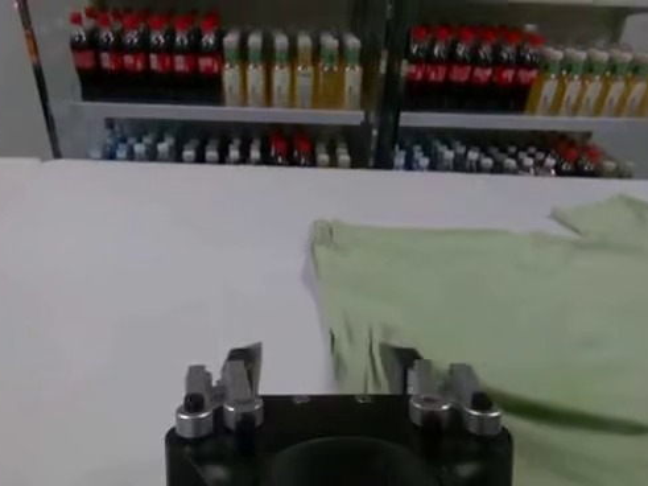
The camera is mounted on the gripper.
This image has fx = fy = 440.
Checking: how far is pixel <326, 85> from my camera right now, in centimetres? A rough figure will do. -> 132
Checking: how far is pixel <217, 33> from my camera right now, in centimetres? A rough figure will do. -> 124
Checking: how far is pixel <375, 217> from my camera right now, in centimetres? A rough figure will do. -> 57
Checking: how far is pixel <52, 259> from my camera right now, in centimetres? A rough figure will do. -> 46
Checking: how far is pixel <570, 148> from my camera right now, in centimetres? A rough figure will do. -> 154
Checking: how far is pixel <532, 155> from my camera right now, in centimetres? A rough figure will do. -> 156
